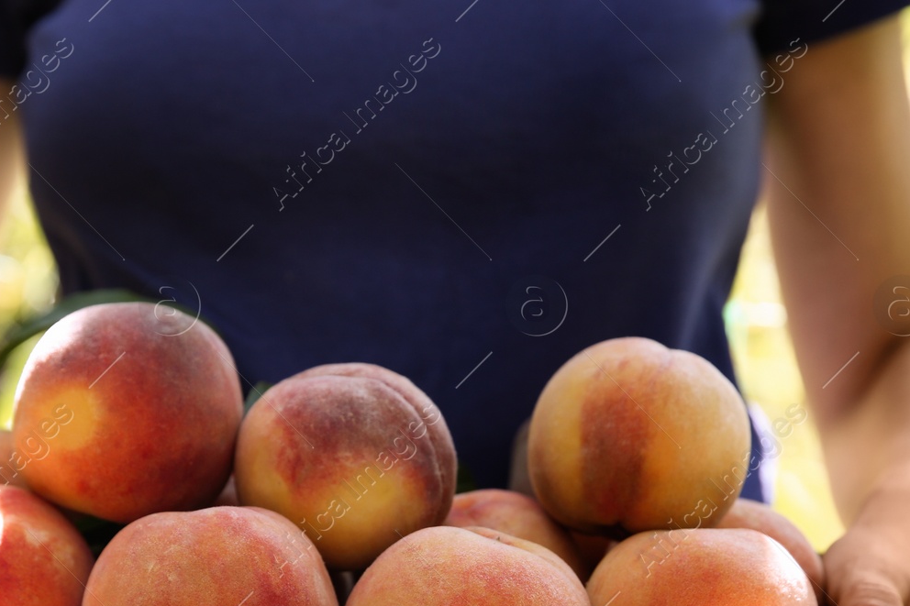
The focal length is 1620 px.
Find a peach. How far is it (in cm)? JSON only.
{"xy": [211, 603], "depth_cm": 50.8}
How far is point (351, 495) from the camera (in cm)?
55.4
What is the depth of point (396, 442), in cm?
55.9
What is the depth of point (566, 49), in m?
0.707
